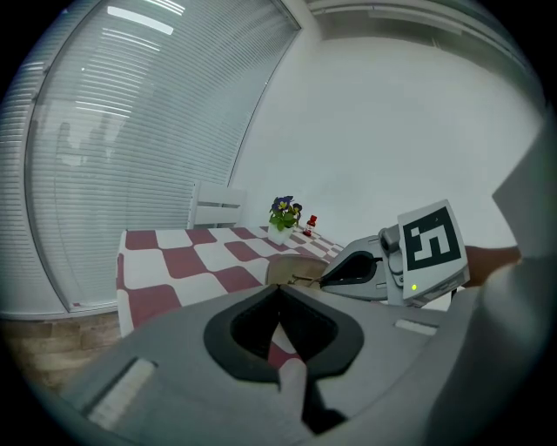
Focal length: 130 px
<question>I need the actual distance from the spot at (385, 233) to the spot at (307, 119), not the on-screen one.
a) 51.8 centimeters
b) 94.8 centimeters</question>
<answer>b</answer>
<question>Tell me: the spot at (307, 119) or the spot at (177, 252), which is nearer the camera?
a) the spot at (177, 252)
b) the spot at (307, 119)</question>
<answer>a</answer>
<question>For this photo, is the spot at (221, 191) or the spot at (244, 263) closer to the camera?
a) the spot at (221, 191)
b) the spot at (244, 263)</question>
<answer>b</answer>
<question>Depth of the spot at (281, 246) minus depth of the spot at (385, 233)?
a) 29.1 centimeters
b) 41.3 centimeters</question>
<answer>a</answer>
